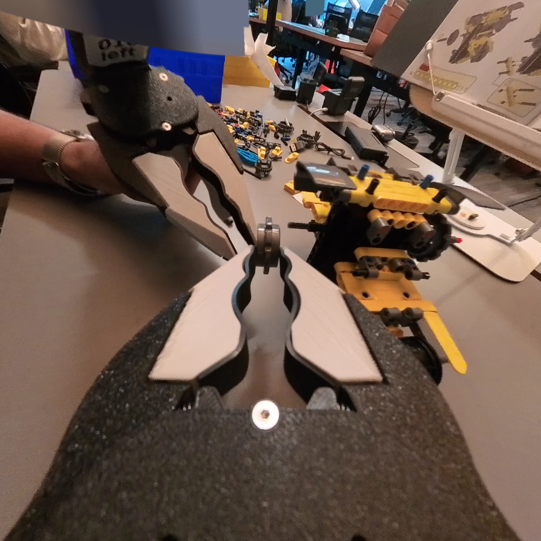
Operator: Along the viewing direction, how far away is the white stand at (486, 120)?
Options: 12.5 centimeters | 17.8 centimeters | 25.3 centimeters
Robot: 25.3 centimeters
Operator: depth from camera for the small grey wheel hub at (267, 240)
Options: 14.3 centimeters | 10.0 centimeters
Robot: 14.3 centimeters
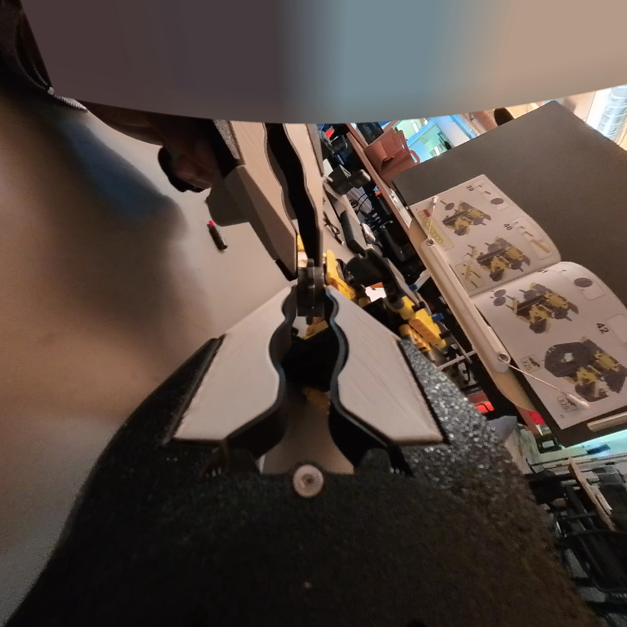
Operator: Along the viewing direction, how far away is the model at (420, 322)?
Options: 17.8 centimeters | 63.2 centimeters | 33.6 centimeters | 119.1 centimeters
Robot: 17.8 centimeters
Operator: depth from camera for the small black pin at (217, 235)
Options: 35.7 centimeters | 24.9 centimeters
Robot: 24.9 centimeters
